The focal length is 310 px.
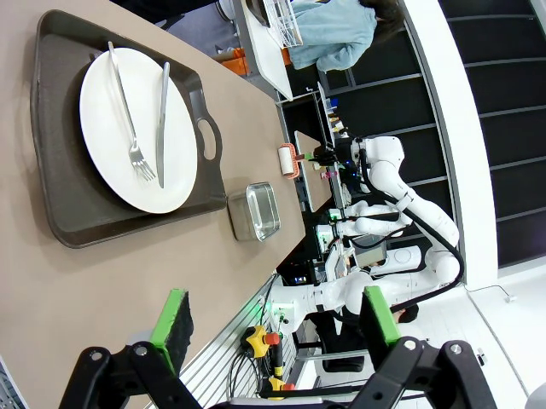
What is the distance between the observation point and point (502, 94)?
12.027 ft

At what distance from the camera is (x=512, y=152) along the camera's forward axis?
12.449 feet

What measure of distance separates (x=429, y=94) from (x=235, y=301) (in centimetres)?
486.6

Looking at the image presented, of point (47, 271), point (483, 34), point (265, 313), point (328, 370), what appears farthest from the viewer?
point (483, 34)

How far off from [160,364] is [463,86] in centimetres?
515.9

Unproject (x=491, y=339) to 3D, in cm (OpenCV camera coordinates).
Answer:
(254.9, 151.1, 272.9)

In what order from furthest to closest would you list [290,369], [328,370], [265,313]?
1. [328,370]
2. [290,369]
3. [265,313]

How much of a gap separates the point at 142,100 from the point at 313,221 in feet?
5.94

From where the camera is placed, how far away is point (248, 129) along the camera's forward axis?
2.903ft

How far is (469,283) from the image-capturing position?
4191 mm

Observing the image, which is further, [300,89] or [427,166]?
[300,89]

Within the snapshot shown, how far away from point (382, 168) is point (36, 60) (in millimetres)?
934

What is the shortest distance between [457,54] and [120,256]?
5.20 meters

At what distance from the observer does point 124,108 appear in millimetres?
381

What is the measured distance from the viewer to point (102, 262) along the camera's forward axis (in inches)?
12.81

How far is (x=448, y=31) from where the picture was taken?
3733 millimetres

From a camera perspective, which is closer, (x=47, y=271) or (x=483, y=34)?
(x=47, y=271)

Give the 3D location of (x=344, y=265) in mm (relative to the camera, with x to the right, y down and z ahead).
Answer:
(658, 511, 2739)

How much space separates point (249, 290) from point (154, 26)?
590mm

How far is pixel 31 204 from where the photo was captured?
24.6 centimetres

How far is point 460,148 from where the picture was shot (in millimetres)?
4035

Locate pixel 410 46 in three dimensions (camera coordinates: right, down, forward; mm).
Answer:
(2264, -2655, 4227)

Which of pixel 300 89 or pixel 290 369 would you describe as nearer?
pixel 290 369
